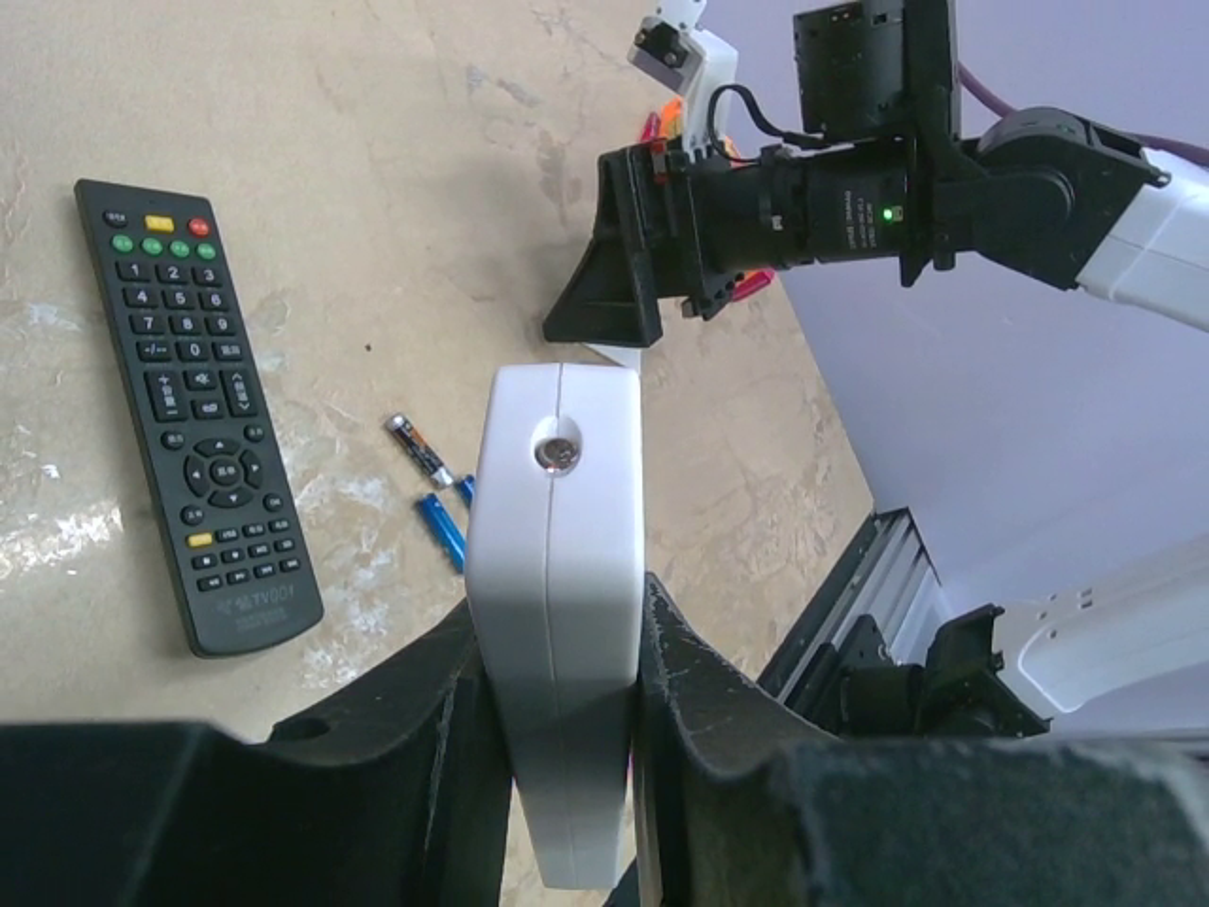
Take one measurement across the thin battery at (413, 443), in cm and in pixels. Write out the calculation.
Real span ~ 4.2 cm
Opposite edges: (393, 418), (447, 486)
Span in the image = sqrt((447 - 393)**2 + (486 - 418)**2) = 87 px
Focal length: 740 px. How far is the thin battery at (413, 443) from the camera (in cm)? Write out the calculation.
Distance from the camera = focal length * real span / span in the image = 740 * 4.2 / 87 = 35.7 cm
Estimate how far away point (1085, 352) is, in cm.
66.5
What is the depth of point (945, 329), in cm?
72.2
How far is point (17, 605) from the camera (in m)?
0.23
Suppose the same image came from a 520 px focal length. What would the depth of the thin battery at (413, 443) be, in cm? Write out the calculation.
Distance from the camera = focal length * real span / span in the image = 520 * 4.2 / 87 = 25.1 cm
